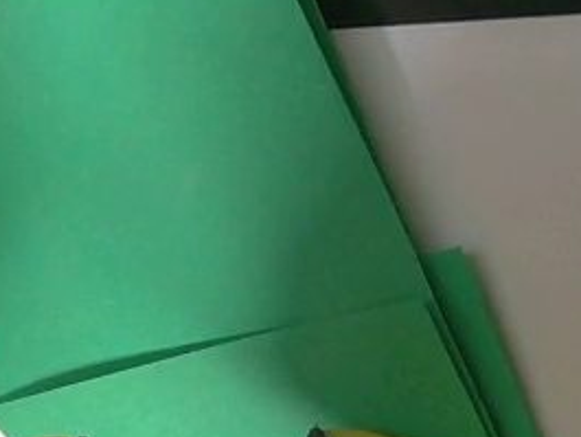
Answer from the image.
Kindly provide the distance between point (55,431) and point (69,148). In inches, please. Round it. Use a full sentence.
=> The real-world distance between point (55,431) and point (69,148) is approximately 2 in.
How far away from the viewer does point (55,431) sit (inches)? Round it. Use a full sentence.
=> The depth of point (55,431) is 6 in.
Can you tell how far point (51,337) is from the camera (inches)? Round it. Use a full sentence.
=> The camera's distance to point (51,337) comes out to 6 in.
How far is point (204,196) away from point (51,337) (inches)? Round it. Use a full sentence.
=> Between point (204,196) and point (51,337), the distance is 2 in.
How far is point (525,370) from where the picture was taken (inches)? Round it. Use a full sentence.
=> The range from the camera to point (525,370) is 3 in.
Could you estimate how far point (415,18) is from the camera (inches)? Round it. Use a full sentence.
=> Point (415,18) is at a depth of 3 in.
Checking: how far is point (204,196) from my camera right now (inches)? Round it. Use a full sentence.
=> From the look of it, point (204,196) is 4 in from the camera.
What depth does the camera see point (69,148) at (inches)? Round it. Use a full sentence.
=> Looking through the camera, point (69,148) is about 5 in away.
